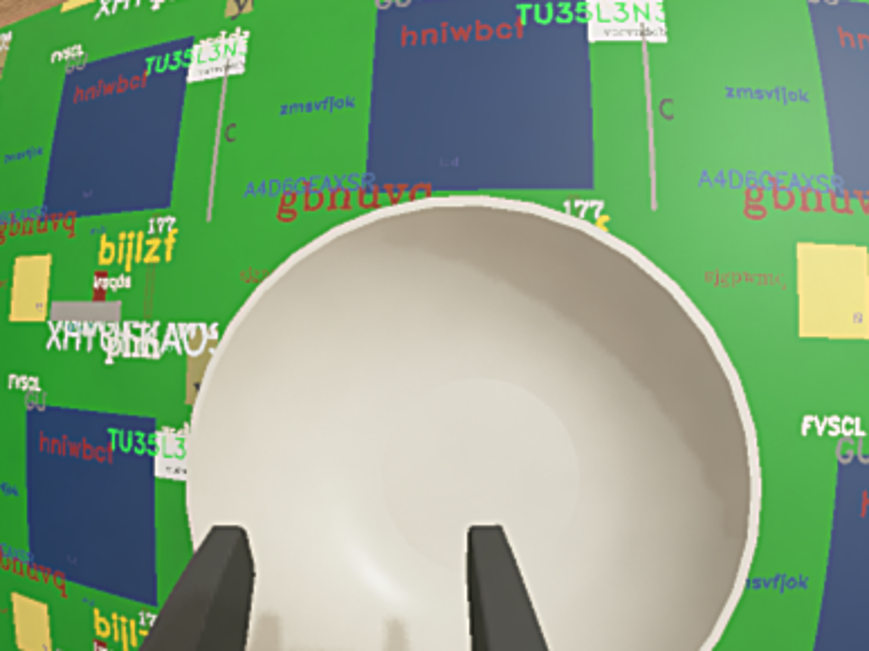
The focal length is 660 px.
Query: left shift needed to align gripper with the bowl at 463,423? (Y/N)
Result: N
Query: Project the fingertip-to-bowl vector onto the approach axis: how long is it, in mm?
Result: 120
Query: What move in the gripper's own frame would carry the fingertips to the surface at 703,631, in mm? Positive means right and up and forward.
Result: (+96, -73, +28)
Query: how much further does the gripper need to advance to be level with the surface at 245,21
In mm, please.
Result: 248
Query: Say the depth of the surface at 771,84. In mm, please.
Result: 222
Query: What planar move lines the claw up with the surface at 245,21, no forward motion, in mm? Positive means right and up.
Result: (-69, +83)
Query: Is the surface at 771,84 higher or lower than the gripper's aim point in the wrist camera, and by what distance, in mm? Count up as positive.
Result: +68
